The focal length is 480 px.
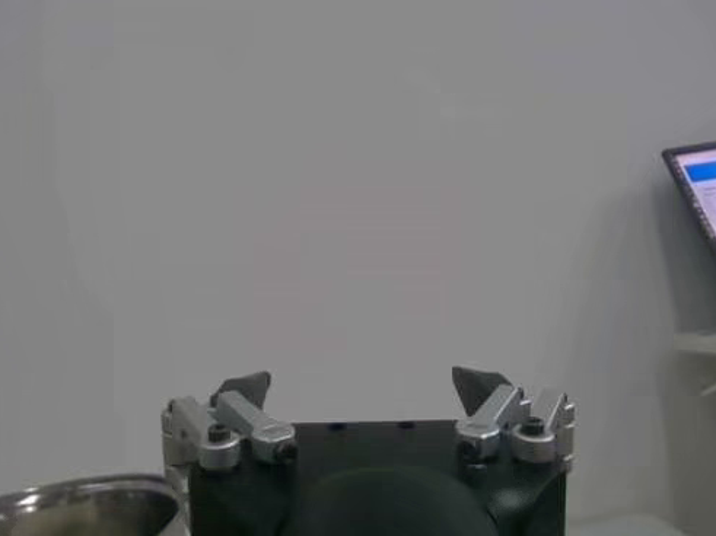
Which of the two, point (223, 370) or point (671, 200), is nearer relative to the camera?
point (223, 370)

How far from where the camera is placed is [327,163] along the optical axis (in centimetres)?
66.5

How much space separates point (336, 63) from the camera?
0.675m

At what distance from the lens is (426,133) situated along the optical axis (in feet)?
2.227

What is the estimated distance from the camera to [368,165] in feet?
2.195

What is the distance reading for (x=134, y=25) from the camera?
2.162ft

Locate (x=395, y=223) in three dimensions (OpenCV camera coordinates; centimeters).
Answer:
(5.2, -6.1, 66.6)

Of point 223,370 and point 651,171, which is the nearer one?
point 223,370

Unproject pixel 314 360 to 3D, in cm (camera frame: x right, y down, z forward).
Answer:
(-5.9, 12.5, 64.3)

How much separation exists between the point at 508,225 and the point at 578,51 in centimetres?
27.9

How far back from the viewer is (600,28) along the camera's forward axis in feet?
2.328

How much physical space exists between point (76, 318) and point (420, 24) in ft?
2.048

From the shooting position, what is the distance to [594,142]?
2.288ft

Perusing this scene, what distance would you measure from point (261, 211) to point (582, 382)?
0.502 m

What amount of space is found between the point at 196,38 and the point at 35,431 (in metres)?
0.571

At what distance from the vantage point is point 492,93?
2.265 feet

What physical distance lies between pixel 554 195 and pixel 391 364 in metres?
0.333

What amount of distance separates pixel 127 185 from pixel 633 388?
29.62 inches

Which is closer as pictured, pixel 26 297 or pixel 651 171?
pixel 26 297

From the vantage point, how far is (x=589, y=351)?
0.672 meters

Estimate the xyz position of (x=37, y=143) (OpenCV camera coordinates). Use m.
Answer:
(-0.435, -0.168, 0.641)
